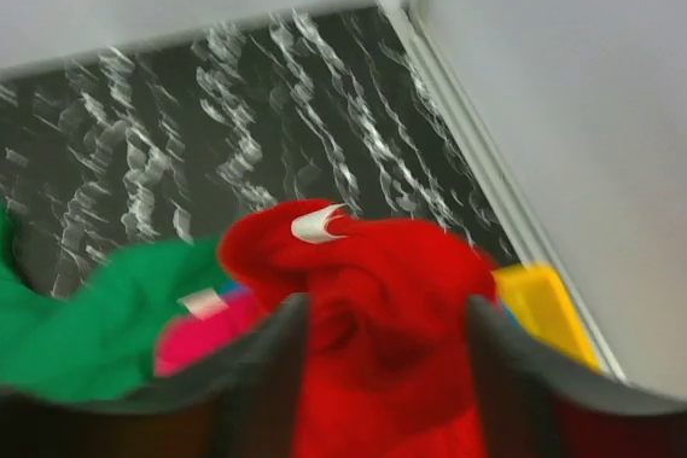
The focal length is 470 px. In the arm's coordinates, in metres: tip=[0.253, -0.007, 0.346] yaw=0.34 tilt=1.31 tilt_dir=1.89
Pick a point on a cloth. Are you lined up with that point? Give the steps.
Cloth: at (85, 348)
Spot straight below the gripper: (372, 414)
Offset right in the picture ≈ -0.254 m
Offset up in the picture ≈ 0.049 m
Picture right, in the arm's axes = (cos(yaw), sin(yaw)) = (cos(0.34), sin(0.34)) = (0.943, 0.333)
Picture up, in the arm's axes = (-sin(yaw), cos(yaw)) = (-0.333, 0.943)
Move = offset right × picture right + offset up × picture up = -0.254 × (0.943, 0.333) + 0.049 × (-0.333, 0.943) = (-0.256, -0.038) m
Goal = tip + move = (0.253, -0.007) + (-0.256, -0.038) = (-0.003, -0.045) m
Distance to move = √((-0.256)² + (-0.038)²) = 0.259 m
Lined up (within 0.02 m)? 0.259 ≥ 0.02, so no
